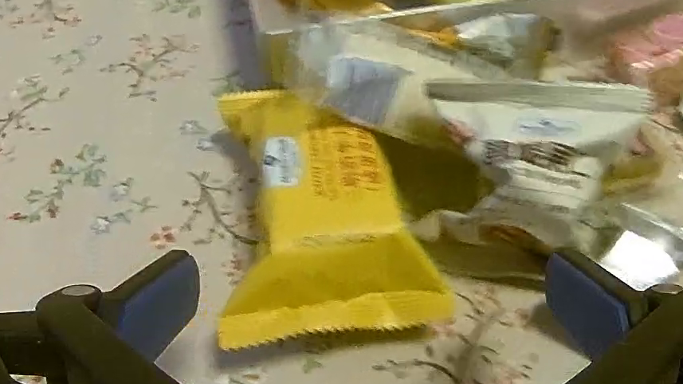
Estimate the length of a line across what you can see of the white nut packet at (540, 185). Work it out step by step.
Real size ≈ 5.9 cm
Opposite edges: (540, 82), (540, 251)
Size in the image = 251 - 82 = 169 px
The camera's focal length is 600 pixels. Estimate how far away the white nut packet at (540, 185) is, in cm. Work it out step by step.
Distance from the camera = focal length × real size / size in the image = 600 × 5.9 / 169 = 20.9 cm
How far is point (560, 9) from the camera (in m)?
0.274
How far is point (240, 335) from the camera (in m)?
0.172
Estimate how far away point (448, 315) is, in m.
0.201
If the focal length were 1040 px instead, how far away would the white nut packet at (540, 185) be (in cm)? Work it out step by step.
Distance from the camera = focal length × real size / size in the image = 1040 × 5.9 / 169 = 36.3 cm
